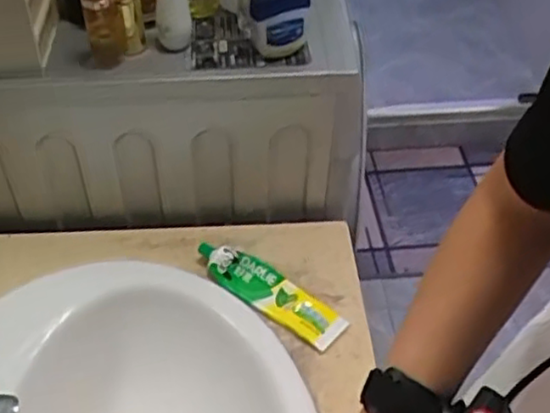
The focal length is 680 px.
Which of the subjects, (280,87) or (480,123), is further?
(480,123)

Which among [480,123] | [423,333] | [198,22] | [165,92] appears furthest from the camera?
[480,123]

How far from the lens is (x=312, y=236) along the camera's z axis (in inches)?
36.38

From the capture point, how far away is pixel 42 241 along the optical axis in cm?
92.2

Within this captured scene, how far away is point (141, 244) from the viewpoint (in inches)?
36.32

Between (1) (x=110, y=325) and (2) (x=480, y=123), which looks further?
(2) (x=480, y=123)

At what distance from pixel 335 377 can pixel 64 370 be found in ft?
1.09

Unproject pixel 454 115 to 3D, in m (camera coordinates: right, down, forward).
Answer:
(0.553, -0.279, 2.185)

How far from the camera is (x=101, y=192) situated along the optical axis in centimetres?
98.3

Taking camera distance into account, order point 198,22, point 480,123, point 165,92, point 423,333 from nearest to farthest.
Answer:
1. point 423,333
2. point 165,92
3. point 198,22
4. point 480,123

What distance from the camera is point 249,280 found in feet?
2.81

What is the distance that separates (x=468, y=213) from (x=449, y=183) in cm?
163.2

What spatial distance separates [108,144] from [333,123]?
0.991 feet

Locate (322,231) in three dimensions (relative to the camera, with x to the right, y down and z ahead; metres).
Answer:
(0.063, 0.034, 0.935)

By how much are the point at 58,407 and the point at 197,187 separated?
334 mm

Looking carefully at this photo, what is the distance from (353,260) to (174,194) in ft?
0.84

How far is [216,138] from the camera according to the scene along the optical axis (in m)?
0.86

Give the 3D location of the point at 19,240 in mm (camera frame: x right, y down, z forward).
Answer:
(-355, 48, 918)

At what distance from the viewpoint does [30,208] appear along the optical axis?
968 mm

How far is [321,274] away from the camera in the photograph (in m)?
0.88

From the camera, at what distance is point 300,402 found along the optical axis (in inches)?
29.69

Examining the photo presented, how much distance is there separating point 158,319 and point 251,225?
0.613 feet
